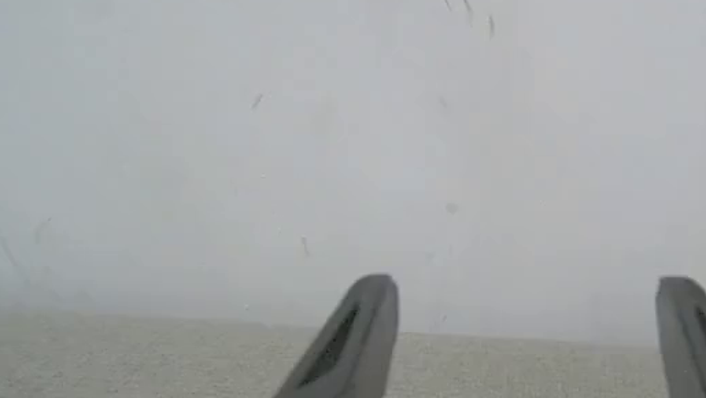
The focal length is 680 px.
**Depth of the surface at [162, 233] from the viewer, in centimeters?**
63.3

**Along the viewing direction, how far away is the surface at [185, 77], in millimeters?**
566

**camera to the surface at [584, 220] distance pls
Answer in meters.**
0.538

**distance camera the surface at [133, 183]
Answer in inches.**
24.3

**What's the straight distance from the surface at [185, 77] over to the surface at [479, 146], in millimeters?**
229

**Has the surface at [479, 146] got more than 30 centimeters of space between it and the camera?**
Yes

